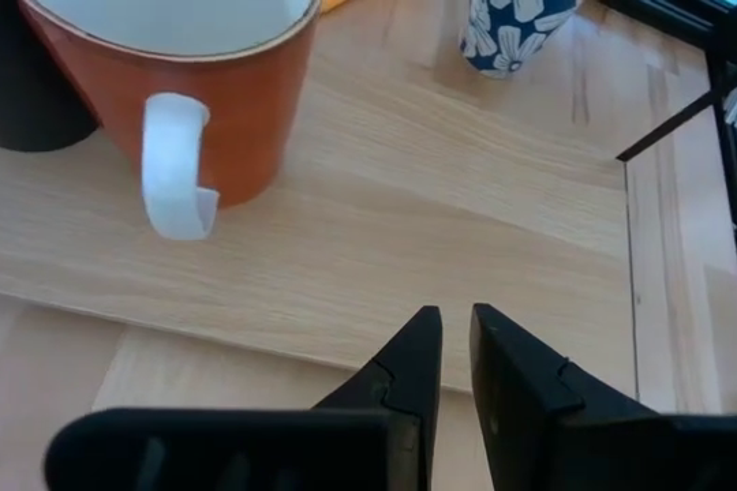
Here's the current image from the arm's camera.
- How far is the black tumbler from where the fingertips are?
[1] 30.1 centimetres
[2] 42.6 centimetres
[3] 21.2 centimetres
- 3
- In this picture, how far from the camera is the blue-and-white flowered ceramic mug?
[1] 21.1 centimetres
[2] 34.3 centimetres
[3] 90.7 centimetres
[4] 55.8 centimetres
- 2
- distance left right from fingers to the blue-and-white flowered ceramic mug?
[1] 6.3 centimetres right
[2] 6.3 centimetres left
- 1
